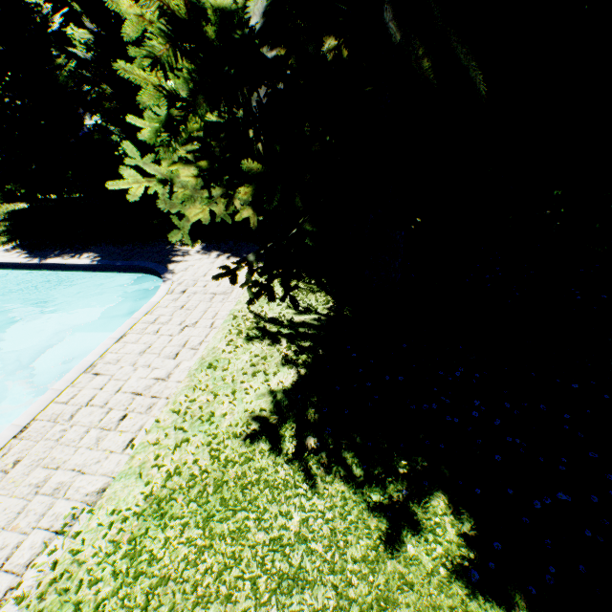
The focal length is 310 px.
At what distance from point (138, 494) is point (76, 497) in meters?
0.90

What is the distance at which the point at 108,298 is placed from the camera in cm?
1267

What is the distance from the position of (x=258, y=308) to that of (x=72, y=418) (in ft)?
14.8

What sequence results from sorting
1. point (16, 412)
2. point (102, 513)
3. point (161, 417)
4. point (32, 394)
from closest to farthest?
point (102, 513), point (161, 417), point (16, 412), point (32, 394)

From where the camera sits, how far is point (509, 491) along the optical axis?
4062mm

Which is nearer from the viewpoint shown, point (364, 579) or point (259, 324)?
point (364, 579)

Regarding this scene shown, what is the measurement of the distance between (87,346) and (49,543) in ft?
27.6

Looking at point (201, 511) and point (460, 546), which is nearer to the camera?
point (460, 546)

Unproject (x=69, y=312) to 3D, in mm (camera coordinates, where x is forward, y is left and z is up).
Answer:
(13383, 10351, -272)

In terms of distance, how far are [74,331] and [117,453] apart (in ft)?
30.5

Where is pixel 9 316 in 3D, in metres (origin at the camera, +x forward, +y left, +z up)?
(13.76, 13.35, -0.49)

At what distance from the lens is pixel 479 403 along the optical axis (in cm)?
530

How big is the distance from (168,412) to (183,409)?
0.26 m

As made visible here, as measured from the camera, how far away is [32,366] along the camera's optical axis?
1034cm

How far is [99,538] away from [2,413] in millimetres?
6866

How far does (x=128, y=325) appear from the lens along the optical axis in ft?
26.2

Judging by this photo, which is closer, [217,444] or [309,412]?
[217,444]

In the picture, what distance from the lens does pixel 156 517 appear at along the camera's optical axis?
163 inches

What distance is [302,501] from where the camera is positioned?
419 cm

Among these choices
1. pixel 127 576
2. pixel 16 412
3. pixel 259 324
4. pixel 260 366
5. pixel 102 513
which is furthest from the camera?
pixel 16 412

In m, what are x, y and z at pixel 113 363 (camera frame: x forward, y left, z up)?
(6.85, 4.31, -1.29)

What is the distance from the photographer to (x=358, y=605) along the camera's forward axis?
3.29 meters

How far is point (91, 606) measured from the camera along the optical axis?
344 cm
